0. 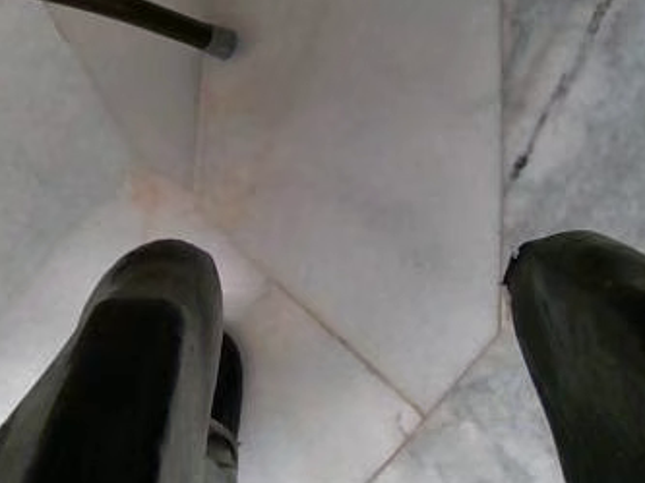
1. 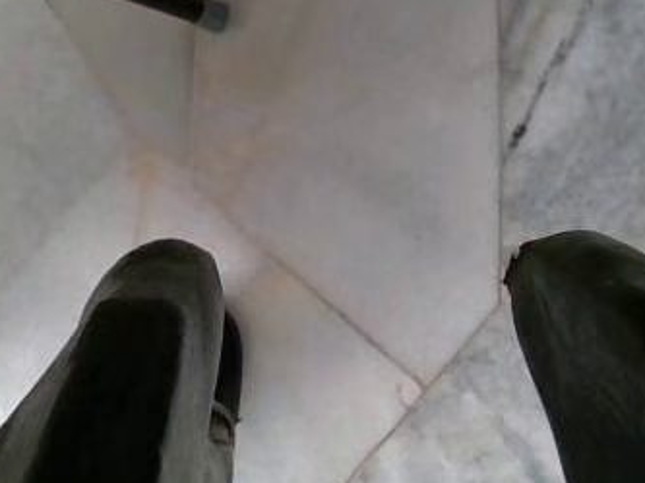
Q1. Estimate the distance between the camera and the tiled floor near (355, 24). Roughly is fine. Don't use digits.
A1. twenty-five inches

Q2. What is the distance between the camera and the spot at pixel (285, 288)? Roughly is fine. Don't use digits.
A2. twenty-five inches

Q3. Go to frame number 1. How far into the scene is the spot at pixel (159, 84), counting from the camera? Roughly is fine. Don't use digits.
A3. twenty-five inches

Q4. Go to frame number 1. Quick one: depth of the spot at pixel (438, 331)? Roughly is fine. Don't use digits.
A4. twenty-five inches

